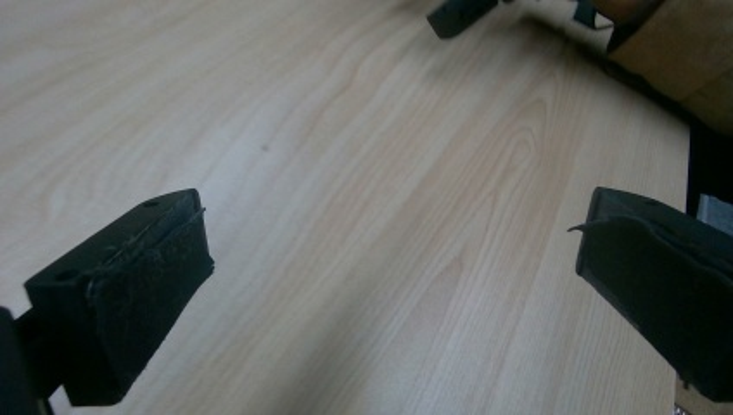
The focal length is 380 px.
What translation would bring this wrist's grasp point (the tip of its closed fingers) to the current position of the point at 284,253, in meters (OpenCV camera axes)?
(-0.046, 0.018, 0.055)

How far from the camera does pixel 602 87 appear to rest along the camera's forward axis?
0.306 metres

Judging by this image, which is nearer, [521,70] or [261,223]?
[261,223]

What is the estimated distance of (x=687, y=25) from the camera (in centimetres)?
25.8

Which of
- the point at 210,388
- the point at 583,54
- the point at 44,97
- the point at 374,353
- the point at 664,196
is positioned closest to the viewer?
the point at 210,388

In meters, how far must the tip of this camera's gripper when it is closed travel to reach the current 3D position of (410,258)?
0.074

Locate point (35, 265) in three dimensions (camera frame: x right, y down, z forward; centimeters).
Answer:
(-12.5, 2.2, 14.0)

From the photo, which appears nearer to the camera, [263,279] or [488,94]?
[263,279]

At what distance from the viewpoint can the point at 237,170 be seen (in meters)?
0.182

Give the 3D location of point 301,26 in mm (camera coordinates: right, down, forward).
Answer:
(-43, -120, 248)

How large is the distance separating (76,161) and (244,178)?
2.81 inches

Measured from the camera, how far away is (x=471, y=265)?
18.8 centimetres

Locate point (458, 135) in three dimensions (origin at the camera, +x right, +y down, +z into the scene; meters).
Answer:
(0.057, -0.045, 0.232)

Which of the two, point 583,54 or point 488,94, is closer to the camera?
point 488,94

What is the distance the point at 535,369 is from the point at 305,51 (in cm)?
21.8

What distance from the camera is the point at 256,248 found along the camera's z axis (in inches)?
6.49

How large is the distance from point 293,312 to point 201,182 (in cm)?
7.4

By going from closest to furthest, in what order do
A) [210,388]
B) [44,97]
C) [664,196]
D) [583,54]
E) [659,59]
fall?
[210,388] < [44,97] < [664,196] < [659,59] < [583,54]

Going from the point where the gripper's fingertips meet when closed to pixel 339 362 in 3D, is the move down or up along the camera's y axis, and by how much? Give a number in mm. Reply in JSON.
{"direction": "down", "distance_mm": 60}

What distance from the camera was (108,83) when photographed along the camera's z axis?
0.189m

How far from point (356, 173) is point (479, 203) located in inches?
2.78

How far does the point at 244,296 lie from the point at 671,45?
0.333 meters

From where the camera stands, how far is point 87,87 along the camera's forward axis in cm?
18.5

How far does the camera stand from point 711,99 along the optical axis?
283 mm

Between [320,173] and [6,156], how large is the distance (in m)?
0.134

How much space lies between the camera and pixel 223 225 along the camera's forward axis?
0.166 metres

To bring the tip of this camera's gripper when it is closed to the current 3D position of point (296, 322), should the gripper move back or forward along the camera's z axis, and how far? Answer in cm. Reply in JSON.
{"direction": "forward", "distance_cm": 4.2}
